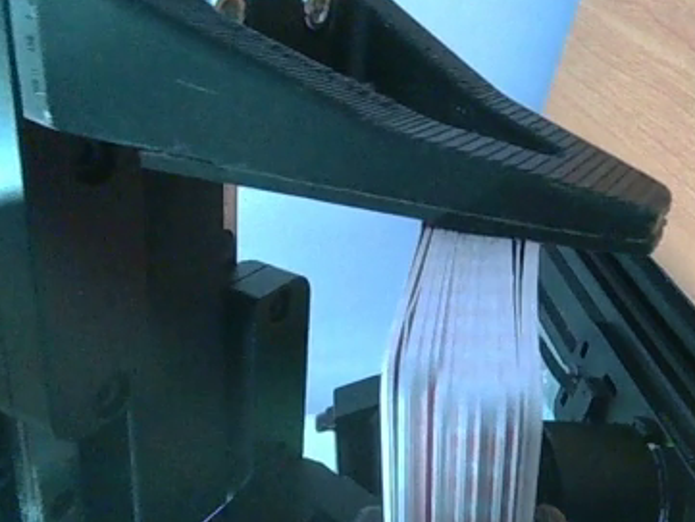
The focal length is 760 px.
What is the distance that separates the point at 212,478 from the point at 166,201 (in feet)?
0.212

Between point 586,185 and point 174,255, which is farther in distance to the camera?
point 174,255

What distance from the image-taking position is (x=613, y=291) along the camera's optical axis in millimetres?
399

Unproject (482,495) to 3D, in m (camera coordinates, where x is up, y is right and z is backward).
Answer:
(-0.019, 0.011, -0.061)

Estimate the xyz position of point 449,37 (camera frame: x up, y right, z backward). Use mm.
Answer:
(157, 72, -529)

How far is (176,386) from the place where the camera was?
14.3cm

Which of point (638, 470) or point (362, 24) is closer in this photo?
point (362, 24)

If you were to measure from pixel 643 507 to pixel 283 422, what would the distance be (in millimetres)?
209

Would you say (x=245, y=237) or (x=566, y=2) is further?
(x=245, y=237)

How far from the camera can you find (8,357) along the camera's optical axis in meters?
0.116

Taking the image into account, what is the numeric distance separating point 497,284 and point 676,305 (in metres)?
0.298

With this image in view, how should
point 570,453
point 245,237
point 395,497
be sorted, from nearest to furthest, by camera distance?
point 395,497 < point 570,453 < point 245,237

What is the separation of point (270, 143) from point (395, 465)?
1.70 inches

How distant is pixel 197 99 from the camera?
0.295 feet

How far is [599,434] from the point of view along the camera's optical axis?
325 millimetres

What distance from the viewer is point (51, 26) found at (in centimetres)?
9.1

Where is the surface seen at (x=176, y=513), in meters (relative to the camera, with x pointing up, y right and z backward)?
(-0.050, -0.033, -0.153)

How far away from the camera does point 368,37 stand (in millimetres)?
125

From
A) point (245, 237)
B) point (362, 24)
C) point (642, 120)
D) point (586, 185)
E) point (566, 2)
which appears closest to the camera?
point (586, 185)

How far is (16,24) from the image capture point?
9.2cm

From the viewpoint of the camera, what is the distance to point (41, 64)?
93 mm

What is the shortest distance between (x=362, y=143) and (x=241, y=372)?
0.267 ft
